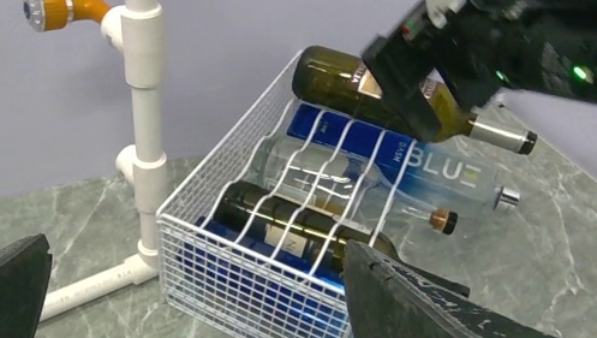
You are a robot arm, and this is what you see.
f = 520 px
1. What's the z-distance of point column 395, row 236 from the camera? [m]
0.702 m
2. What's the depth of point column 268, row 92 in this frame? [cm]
64.6 cm
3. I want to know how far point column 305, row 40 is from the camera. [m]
0.747 m
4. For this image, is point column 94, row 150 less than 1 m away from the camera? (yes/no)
yes
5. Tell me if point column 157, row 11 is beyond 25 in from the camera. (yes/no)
no
